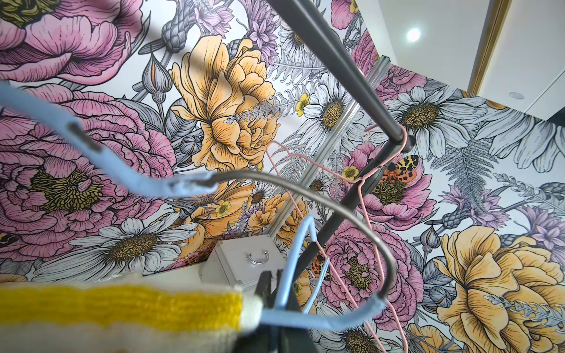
Say the depth of the point at <317, 310>. Use cm. 80 centimetres
What's the range from the camera to the point at <56, 281>, in cm? 46 centimetres
Which lies at the greater depth: the point at <217, 300> or the point at <287, 205>? The point at <287, 205>
what depth is the point at <153, 246> at
Use cm. 57 centimetres
Which would the camera see as farther away: the point at <349, 142> or the point at <469, 117>? The point at <349, 142>
